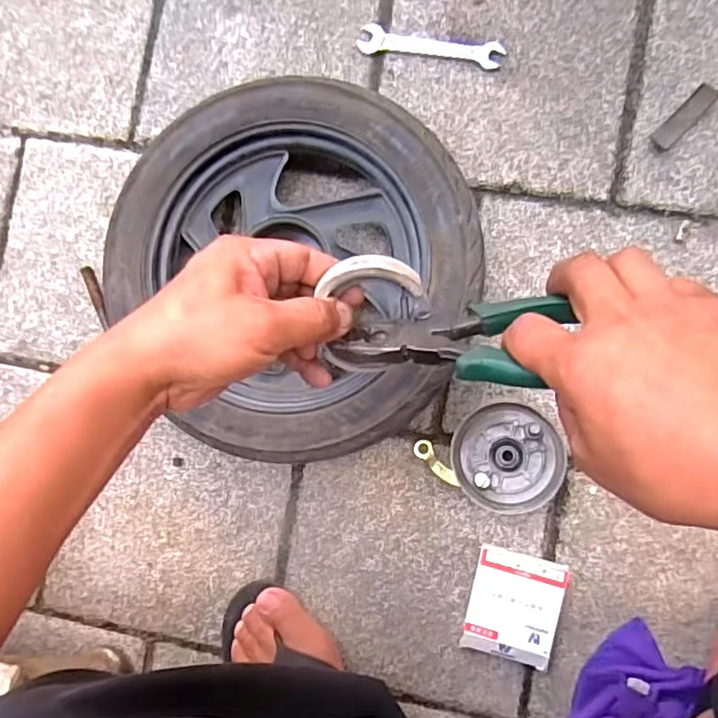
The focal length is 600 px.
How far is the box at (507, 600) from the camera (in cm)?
57.0
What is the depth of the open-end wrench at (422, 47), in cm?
61.0
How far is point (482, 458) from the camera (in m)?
0.55
